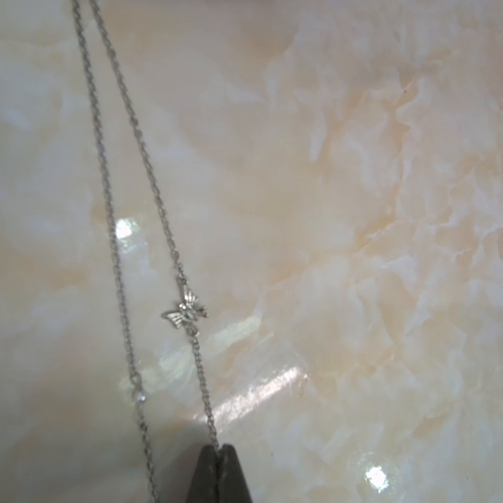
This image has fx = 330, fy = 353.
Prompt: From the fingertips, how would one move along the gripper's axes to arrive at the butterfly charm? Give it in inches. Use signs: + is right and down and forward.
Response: -0.3, -1.4, 0.9

